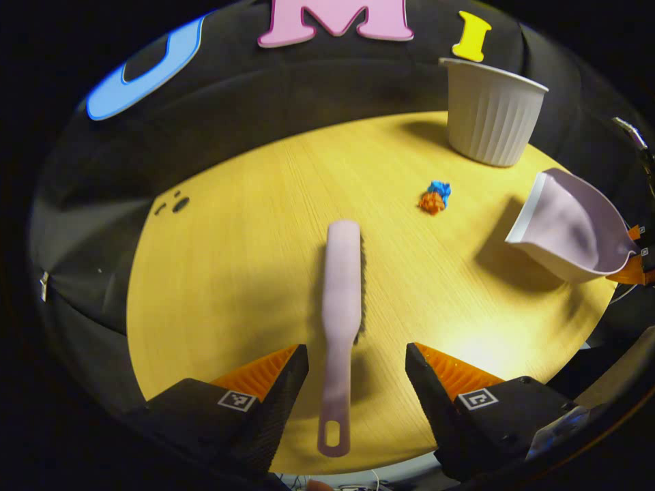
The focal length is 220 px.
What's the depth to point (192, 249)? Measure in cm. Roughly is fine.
31
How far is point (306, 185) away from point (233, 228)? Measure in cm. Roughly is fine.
14
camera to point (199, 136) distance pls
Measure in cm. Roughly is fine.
37
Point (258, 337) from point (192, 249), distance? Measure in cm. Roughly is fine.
21
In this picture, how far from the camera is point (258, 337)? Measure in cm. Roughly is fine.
21
